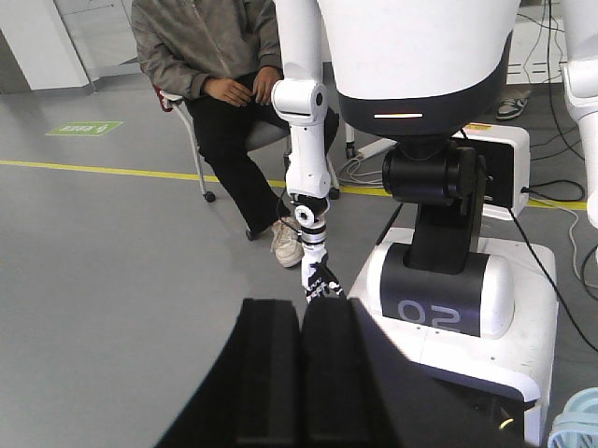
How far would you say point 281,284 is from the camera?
5.499 ft

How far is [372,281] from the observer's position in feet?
3.317

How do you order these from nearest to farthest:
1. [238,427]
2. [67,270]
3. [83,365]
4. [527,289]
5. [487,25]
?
[238,427]
[487,25]
[527,289]
[83,365]
[67,270]

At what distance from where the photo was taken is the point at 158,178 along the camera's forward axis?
107.98 inches

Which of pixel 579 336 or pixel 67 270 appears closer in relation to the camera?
pixel 579 336

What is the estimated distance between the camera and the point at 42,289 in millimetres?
1968

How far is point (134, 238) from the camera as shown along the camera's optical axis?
86.31 inches

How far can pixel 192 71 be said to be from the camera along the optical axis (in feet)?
5.907

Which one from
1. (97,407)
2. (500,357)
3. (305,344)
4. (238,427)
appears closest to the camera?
(238,427)

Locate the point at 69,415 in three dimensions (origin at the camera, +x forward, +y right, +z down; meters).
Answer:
(1.354, -0.669, 0.602)

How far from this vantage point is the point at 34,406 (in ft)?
4.642

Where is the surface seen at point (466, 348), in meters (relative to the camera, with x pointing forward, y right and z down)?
(0.921, 0.333, 0.276)

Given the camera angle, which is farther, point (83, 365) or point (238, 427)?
point (83, 365)

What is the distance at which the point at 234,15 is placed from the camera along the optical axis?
181.5cm

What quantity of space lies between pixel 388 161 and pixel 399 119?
0.504 feet

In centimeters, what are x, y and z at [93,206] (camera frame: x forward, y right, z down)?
(259.5, -114.9, -1.9)

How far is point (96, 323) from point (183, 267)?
0.378 m

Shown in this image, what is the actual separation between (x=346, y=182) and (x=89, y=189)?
161.5cm

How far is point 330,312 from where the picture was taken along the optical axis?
0.112 m

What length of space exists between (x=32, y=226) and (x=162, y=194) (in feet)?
2.370

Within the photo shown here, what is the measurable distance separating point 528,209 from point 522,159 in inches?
9.74

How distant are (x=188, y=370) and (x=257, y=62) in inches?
46.43

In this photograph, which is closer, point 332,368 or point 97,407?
point 332,368
